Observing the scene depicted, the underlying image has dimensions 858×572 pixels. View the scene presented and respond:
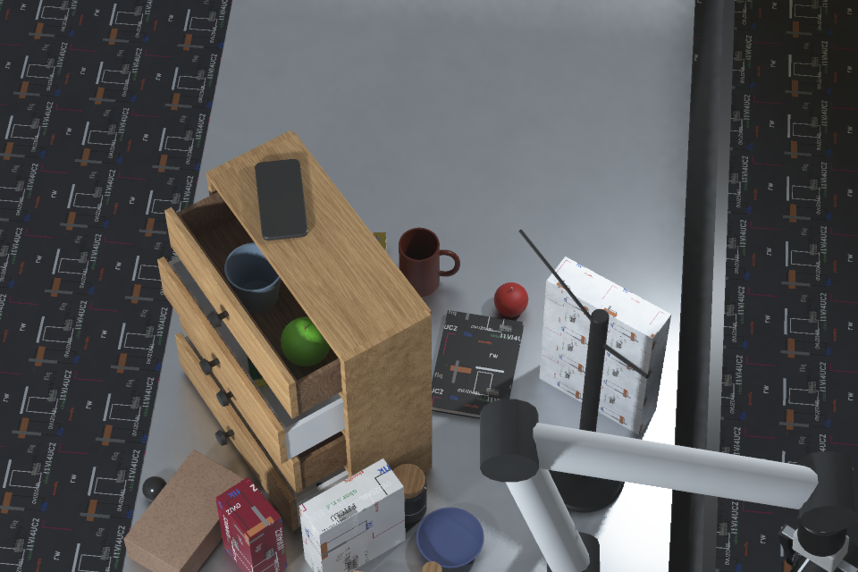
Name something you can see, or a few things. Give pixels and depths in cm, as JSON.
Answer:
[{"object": "phone", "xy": [281, 199], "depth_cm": 351.4}, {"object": "book", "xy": [475, 363], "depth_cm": 389.9}]

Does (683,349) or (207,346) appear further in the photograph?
(683,349)

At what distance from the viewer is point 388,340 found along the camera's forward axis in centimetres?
339.0

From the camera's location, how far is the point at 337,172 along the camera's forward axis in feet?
13.590

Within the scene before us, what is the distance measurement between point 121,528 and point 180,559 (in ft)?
3.597

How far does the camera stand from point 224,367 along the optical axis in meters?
3.559

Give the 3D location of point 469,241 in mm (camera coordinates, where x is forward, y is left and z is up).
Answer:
(4056, -73, 79)

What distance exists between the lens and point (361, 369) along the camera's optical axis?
3.408m

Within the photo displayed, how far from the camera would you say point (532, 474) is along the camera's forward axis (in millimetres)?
3139

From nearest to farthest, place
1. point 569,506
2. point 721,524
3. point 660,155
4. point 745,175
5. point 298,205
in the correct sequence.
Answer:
point 298,205
point 569,506
point 660,155
point 721,524
point 745,175

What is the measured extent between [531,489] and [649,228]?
0.981m

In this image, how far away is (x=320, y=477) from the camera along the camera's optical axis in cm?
364.2

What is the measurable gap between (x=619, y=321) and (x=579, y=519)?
14.39 inches

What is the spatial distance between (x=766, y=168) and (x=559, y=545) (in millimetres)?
2053

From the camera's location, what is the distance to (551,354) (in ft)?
12.499

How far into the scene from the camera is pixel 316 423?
11.477ft

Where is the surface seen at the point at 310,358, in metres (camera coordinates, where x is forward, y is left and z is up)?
(3.445, 0.180, -0.111)

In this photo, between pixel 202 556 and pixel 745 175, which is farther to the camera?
pixel 745 175
